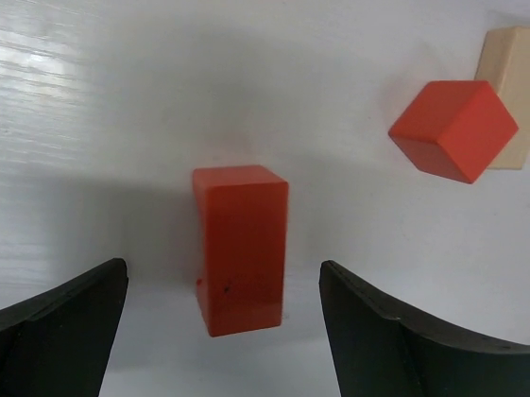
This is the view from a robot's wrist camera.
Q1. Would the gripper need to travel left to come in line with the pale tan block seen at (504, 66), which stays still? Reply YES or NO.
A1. NO.

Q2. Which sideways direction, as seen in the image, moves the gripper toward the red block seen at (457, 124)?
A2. right

